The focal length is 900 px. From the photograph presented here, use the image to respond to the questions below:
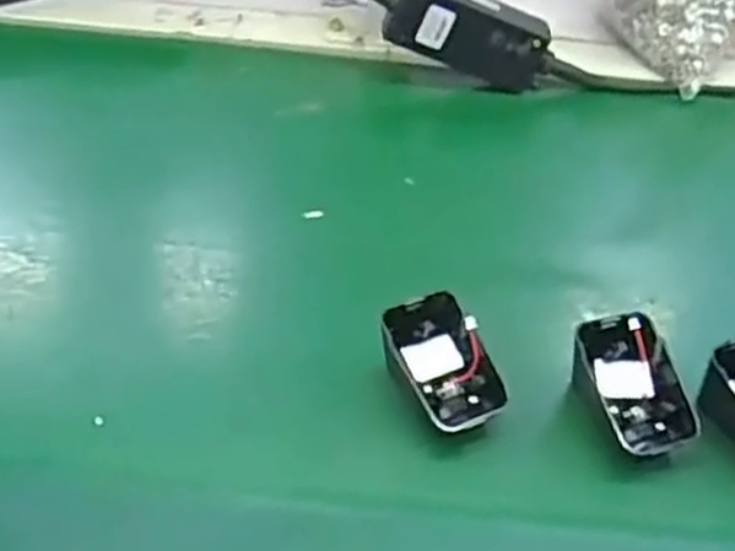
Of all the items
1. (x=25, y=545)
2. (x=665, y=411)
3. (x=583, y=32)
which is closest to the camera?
(x=25, y=545)

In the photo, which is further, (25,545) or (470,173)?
(470,173)

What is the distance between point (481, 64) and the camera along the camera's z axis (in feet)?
2.161

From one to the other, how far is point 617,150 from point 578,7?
16.9 cm

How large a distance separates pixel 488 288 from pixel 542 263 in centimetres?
4.9

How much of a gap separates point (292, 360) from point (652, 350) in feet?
1.209

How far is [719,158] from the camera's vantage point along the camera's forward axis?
745mm

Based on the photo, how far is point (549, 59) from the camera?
673mm

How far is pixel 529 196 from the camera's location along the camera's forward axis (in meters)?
0.718

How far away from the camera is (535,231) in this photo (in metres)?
0.725

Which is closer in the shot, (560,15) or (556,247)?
(556,247)

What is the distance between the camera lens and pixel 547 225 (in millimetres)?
722

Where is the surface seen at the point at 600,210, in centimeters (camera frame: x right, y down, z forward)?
(18.7, -5.2, 71.8)

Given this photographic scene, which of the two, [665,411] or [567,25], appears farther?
[567,25]

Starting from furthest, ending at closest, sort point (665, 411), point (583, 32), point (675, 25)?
1. point (583, 32)
2. point (675, 25)
3. point (665, 411)

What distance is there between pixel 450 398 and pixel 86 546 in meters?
0.177

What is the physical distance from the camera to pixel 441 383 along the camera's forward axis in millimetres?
446

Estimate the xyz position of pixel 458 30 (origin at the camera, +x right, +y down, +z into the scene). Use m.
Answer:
(0.065, -0.176, 0.643)

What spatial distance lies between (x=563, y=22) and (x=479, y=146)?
0.167 meters

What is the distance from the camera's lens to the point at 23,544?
0.381m

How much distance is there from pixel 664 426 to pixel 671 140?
341 millimetres

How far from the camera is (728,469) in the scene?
0.433 m

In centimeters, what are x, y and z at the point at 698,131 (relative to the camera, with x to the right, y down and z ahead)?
(26.5, -11.5, 71.2)
